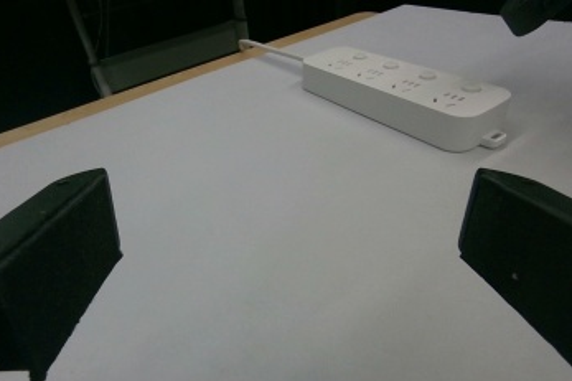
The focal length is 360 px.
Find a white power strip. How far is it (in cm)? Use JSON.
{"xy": [447, 109], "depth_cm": 27.4}
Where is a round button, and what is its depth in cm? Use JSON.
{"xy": [427, 75], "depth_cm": 32.6}
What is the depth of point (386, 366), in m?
0.160
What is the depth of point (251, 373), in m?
0.166
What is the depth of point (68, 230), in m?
0.071
